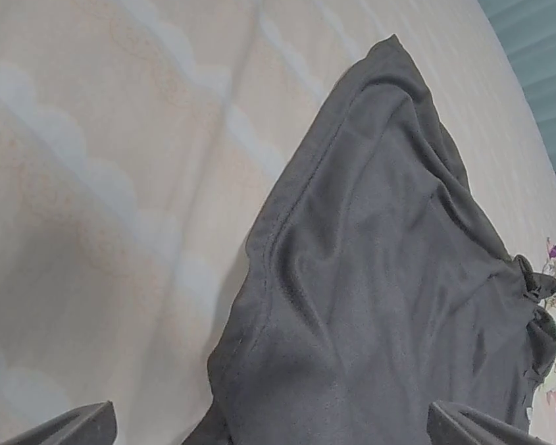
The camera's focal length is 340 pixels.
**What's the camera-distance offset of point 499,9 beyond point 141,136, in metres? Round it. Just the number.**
1.02

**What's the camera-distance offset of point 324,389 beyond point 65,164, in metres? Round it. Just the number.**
0.04

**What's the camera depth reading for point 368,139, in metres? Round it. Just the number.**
0.22

